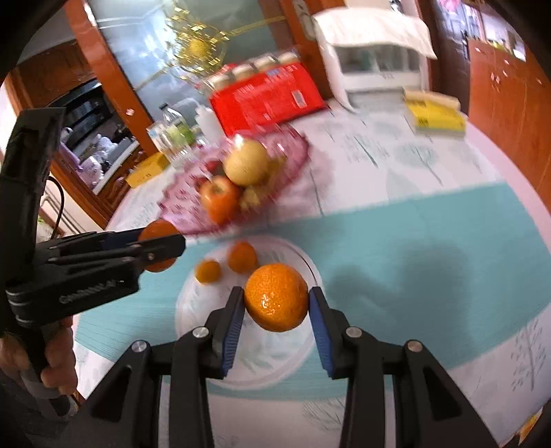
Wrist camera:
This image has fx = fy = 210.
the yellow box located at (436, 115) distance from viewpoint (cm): 28
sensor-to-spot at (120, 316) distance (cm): 30
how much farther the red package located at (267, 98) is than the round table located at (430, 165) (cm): 18
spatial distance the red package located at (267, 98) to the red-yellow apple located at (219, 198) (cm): 36
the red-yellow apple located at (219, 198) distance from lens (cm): 28
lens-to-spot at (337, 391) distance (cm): 15
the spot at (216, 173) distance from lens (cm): 37
